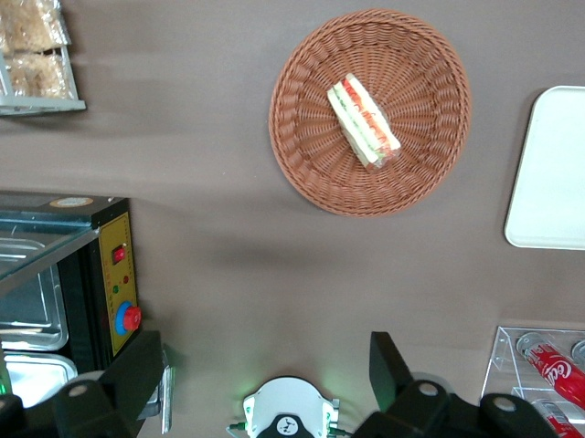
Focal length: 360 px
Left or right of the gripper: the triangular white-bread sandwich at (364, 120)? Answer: Right.
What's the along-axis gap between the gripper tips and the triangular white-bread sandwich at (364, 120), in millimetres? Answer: 350 mm.
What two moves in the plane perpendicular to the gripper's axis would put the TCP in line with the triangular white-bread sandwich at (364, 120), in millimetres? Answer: Right: 109 mm / up: 138 mm.
